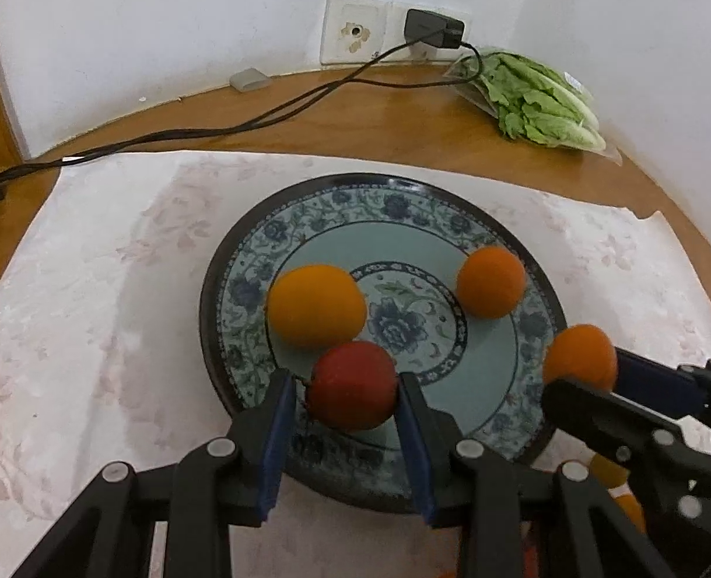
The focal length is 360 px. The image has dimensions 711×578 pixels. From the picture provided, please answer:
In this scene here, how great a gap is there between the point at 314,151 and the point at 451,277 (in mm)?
142

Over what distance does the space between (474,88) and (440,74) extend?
0.369 feet

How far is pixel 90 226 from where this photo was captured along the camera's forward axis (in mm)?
170

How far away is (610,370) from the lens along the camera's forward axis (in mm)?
105

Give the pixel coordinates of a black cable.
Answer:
(240, 126)

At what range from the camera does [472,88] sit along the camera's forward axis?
1.103 ft

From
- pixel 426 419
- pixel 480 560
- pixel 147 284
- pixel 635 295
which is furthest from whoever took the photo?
pixel 635 295

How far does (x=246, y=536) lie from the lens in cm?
10.3

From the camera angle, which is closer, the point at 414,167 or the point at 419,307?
the point at 419,307

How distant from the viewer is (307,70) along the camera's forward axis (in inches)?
13.89

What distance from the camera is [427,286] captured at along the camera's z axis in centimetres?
18.1

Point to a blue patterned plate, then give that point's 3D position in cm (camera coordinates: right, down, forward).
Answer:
[391, 205], at (2.1, -4.9, 20.6)

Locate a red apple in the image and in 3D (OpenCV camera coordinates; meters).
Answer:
(353, 386), at (0.000, 0.030, 0.107)

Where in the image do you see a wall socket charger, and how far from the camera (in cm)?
(435, 27), 33.6 cm

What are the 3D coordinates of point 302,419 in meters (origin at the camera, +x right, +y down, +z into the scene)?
(-0.020, 0.049, 0.128)

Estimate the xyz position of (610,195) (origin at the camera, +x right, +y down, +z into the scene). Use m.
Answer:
(0.296, -0.108, 0.327)

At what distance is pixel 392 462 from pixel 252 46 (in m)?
0.375

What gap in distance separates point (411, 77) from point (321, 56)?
4.65 inches

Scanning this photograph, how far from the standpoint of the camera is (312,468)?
111 mm

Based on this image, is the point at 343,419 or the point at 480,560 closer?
the point at 480,560

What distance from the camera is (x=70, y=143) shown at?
22.8cm
